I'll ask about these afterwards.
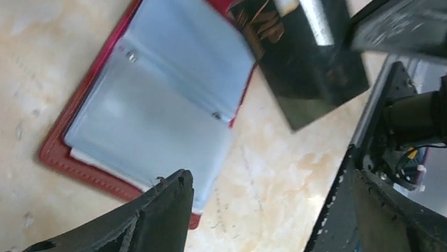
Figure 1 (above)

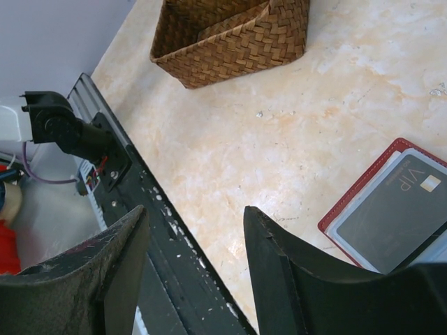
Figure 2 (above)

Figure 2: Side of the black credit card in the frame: right.
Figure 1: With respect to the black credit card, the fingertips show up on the left side of the frame.
